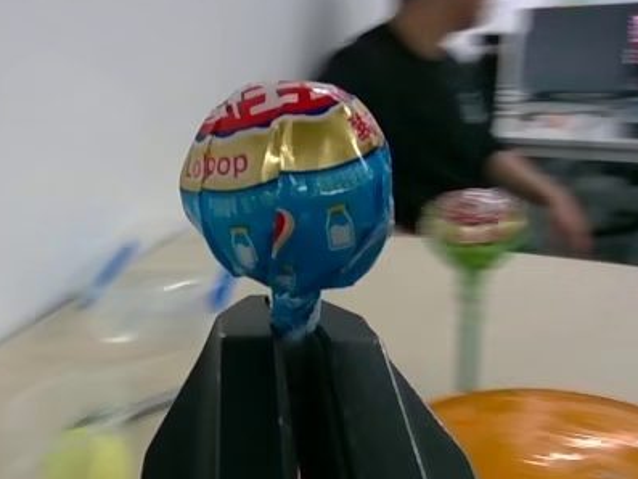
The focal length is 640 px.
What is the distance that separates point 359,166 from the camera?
85 millimetres

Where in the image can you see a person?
(437,52)

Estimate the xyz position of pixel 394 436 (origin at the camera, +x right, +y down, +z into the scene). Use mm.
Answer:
(8, 21, 67)

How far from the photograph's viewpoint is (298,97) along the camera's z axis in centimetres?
8.9

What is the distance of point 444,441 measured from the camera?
6.9 cm

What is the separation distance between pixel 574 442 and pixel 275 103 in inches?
5.49

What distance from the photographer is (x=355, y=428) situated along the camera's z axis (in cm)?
6.7

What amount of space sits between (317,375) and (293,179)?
2.5 cm

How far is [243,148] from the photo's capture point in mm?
85

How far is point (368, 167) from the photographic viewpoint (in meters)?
0.085

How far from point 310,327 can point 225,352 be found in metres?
0.014

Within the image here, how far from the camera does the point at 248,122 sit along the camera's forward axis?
0.087m

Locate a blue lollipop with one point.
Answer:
(286, 185)

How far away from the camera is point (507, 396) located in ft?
0.682

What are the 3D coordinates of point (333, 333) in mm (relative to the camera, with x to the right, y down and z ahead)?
(2, 12, 84)
